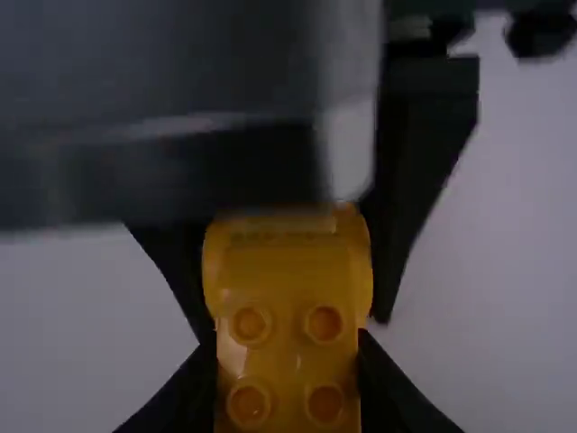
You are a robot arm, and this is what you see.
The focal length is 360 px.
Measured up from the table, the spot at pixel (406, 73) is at seventy-seven millimetres.
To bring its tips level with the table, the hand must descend forty-two millimetres.
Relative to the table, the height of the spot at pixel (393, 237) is forty millimetres.
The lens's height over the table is one hundred forty-two millimetres.
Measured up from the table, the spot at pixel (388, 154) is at sixty-one millimetres.
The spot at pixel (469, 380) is zero millimetres above the table.
